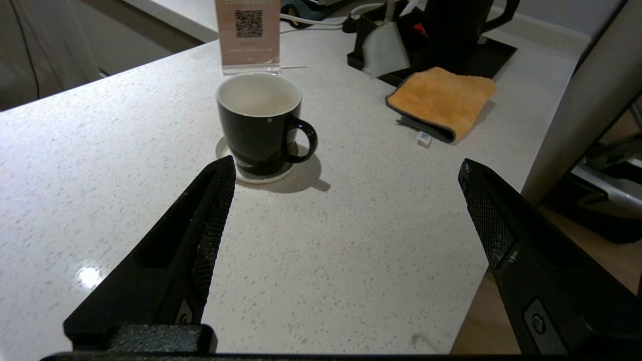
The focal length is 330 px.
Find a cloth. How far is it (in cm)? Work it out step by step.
Pixel: (443, 100)
Endpoints: (410, 76), (480, 114)
Span in the image = sqrt((480 - 410)^2 + (114 - 76)^2) = 80 px
Physical span: about 13.0 cm
Distance from the camera = focal length * physical span / span in the image = 330 * 13.0 / 80 = 53.6 cm
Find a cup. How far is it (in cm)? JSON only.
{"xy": [260, 123], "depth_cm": 33.3}
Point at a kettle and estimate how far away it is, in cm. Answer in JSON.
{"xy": [462, 22], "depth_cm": 65.1}
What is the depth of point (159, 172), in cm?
38.8
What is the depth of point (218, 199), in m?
0.100
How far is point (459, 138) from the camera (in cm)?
49.7
